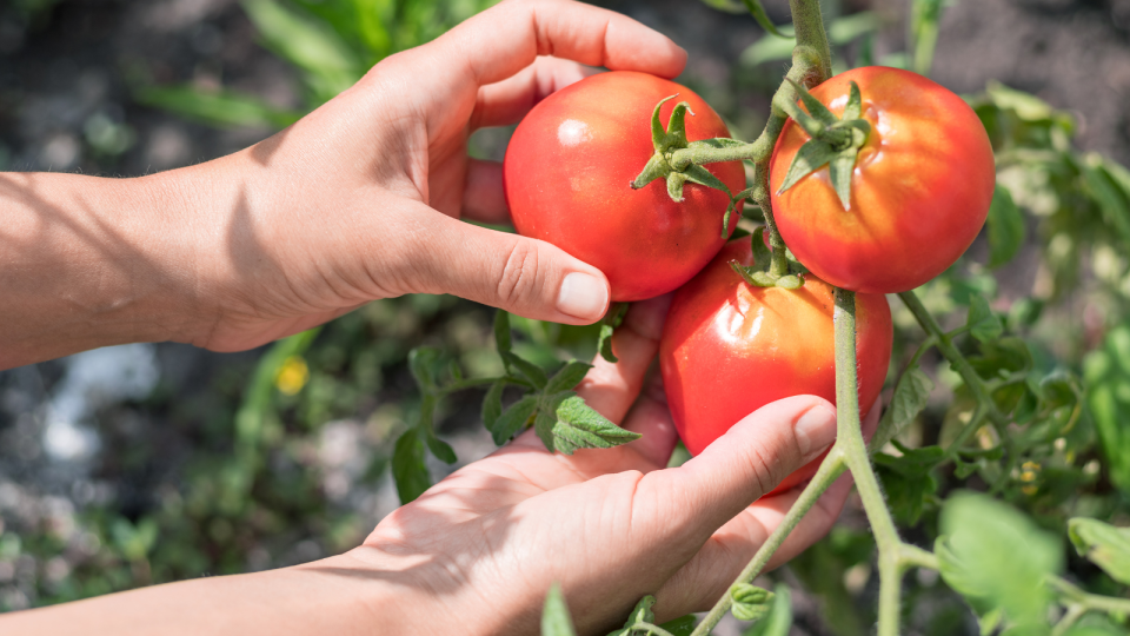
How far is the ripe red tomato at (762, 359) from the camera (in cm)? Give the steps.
Endpoints: (660, 346), (892, 346)
Actual size ≈ 6.6 cm
Size in the image = 892 - 660 = 232 px
Focal length ≈ 1880 px
Depth = focal length × actual size / size in the image = 1880 × 6.6 / 232 = 53.5 cm
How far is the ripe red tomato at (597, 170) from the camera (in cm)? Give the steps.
Endpoints: (616, 71), (616, 301)
Actual size ≈ 6.6 cm
Size in the image = 301 - 71 = 230 px
Depth = focal length × actual size / size in the image = 1880 × 6.6 / 230 = 53.9 cm
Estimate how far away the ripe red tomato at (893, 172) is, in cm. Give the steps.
Endpoints: (879, 65), (879, 293)
Actual size ≈ 6.0 cm
Size in the image = 293 - 65 = 228 px
Depth = focal length × actual size / size in the image = 1880 × 6.0 / 228 = 49.5 cm
